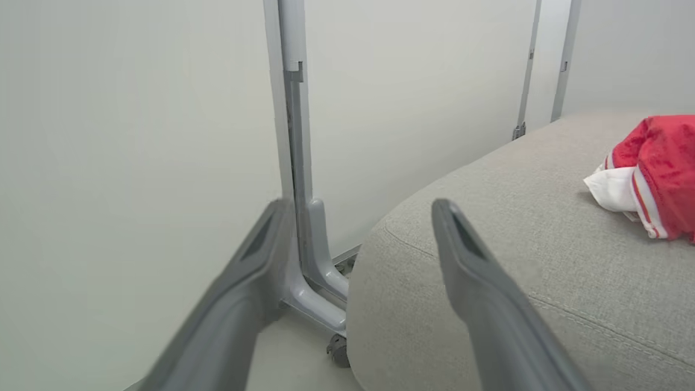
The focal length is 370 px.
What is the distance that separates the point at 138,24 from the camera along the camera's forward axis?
432mm

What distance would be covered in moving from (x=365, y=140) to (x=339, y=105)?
11.4 cm

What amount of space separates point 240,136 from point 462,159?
79.2cm

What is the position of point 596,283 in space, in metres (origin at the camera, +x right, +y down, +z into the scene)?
(0.208, 0.073, 0.288)

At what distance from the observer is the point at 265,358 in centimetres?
67.7

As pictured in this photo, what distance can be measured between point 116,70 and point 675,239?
613 mm

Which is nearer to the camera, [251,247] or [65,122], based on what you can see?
[251,247]

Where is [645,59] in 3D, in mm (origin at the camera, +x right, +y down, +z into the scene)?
(941, -430, 1048)

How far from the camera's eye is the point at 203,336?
0.07m

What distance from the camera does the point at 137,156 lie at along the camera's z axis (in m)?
0.47

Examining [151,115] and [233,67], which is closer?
[151,115]

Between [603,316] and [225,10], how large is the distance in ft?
1.83

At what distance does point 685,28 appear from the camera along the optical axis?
3.101 ft

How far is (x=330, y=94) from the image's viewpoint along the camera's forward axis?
2.225ft

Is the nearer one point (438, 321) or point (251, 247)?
point (251, 247)

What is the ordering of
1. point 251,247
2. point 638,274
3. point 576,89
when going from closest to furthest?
point 251,247, point 638,274, point 576,89

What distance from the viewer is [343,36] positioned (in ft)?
2.17

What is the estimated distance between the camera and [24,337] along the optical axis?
0.43 m

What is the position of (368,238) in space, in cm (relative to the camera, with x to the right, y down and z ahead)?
(2.8, 5.4, 46.1)

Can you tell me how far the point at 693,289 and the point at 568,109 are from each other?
1230mm

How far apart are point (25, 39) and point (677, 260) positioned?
646 mm

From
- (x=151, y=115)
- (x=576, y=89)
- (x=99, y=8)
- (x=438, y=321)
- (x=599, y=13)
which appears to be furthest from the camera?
(x=576, y=89)

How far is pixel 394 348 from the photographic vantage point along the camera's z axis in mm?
405
